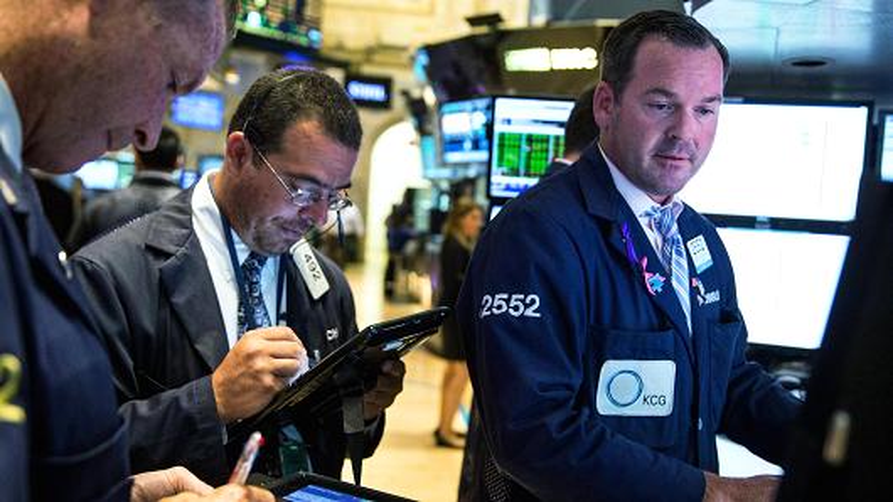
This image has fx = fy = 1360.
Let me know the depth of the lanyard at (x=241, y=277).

73.0 in from the camera.

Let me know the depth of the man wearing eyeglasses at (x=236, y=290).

72.9 in from the camera.

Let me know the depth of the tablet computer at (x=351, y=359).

65.3 in from the camera.

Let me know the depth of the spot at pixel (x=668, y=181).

70.0 in from the camera.

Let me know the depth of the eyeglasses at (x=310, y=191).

73.7 in from the camera.

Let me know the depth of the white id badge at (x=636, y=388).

66.5 in from the camera.

